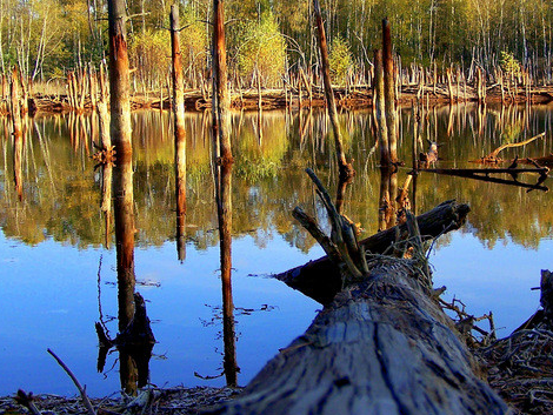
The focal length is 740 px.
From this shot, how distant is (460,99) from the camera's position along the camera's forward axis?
4639 centimetres

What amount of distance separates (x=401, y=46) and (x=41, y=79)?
2669 cm

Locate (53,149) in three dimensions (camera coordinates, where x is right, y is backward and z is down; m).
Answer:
(-6.25, -21.22, -1.64)

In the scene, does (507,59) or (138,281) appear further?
(507,59)

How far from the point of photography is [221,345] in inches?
195

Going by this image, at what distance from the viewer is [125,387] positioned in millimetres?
4285

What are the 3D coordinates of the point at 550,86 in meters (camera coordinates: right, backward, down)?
(17.36, -45.38, -7.69)

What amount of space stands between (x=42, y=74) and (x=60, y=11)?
18.2 ft

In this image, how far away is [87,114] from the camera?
41395 millimetres

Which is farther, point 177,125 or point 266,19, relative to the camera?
point 266,19

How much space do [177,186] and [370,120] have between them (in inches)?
823

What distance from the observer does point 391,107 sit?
620 inches

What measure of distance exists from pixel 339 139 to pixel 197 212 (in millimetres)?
4038

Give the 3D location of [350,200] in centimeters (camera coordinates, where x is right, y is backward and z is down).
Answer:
(109, -1085, -11)

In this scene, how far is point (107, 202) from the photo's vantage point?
11.2 metres

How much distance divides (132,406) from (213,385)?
962 mm

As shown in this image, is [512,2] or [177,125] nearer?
[177,125]

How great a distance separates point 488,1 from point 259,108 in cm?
2541

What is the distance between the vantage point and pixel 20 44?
51.2m

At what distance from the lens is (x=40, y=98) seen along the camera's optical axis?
152 ft

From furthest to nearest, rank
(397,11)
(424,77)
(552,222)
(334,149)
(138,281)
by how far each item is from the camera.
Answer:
(397,11) > (424,77) > (334,149) > (552,222) > (138,281)

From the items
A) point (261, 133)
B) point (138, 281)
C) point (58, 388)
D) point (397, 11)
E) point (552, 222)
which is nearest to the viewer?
point (58, 388)

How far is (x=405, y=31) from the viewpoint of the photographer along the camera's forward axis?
56.1 metres
